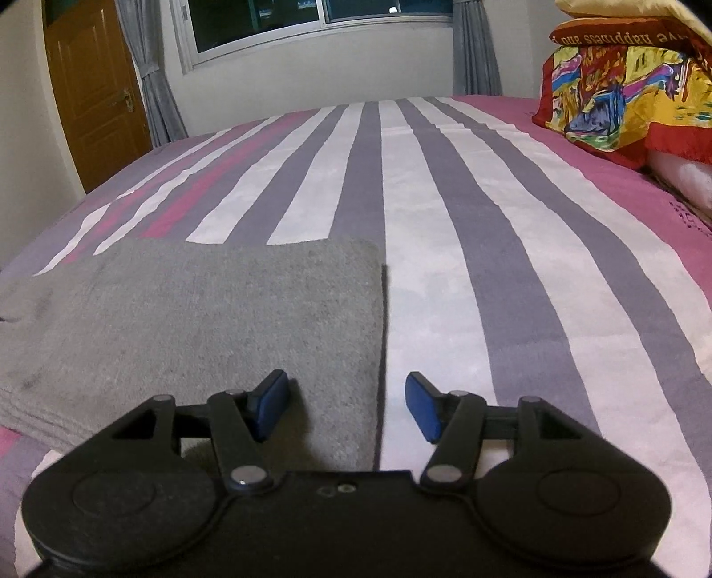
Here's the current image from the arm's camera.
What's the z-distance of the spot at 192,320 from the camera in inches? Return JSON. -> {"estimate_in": 8.1}
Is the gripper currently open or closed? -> The gripper is open.
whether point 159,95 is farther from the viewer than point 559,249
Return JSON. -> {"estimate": true}
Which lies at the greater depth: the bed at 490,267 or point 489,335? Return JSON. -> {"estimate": "bed at 490,267"}
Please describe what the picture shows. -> A black gripper with two blue-tipped fingers is positioned over a bed with a striped sheet, on which a folded grey cloth lies, with colourful bedding, a brown door, and a window with grey curtains in the background.
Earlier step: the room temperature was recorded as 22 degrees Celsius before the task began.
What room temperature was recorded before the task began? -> The recorded room temperature was 22 degrees Celsius.
